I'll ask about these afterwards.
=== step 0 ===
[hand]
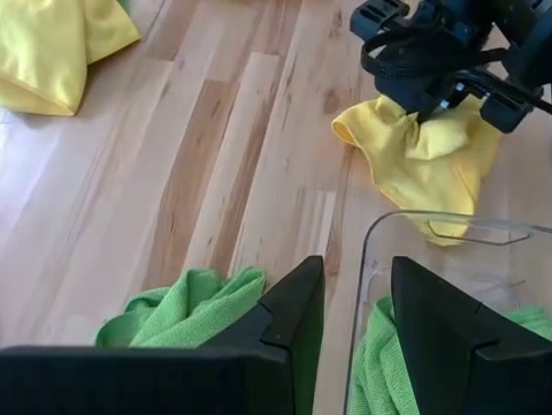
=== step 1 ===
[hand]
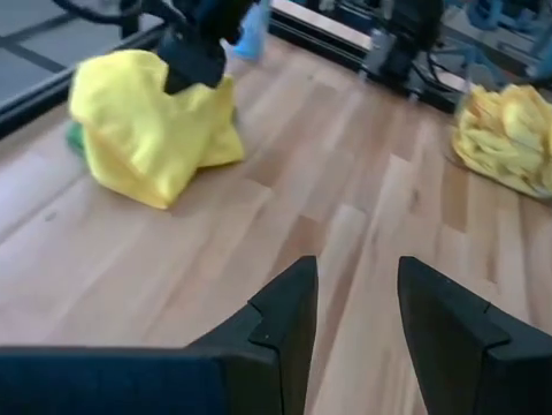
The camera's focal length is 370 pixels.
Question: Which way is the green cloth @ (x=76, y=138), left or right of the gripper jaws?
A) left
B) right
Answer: A

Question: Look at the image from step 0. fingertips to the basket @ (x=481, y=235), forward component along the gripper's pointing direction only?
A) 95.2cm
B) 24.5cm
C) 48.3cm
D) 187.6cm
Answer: B

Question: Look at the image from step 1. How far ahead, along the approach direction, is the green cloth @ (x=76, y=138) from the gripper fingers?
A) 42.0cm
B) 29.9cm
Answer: B

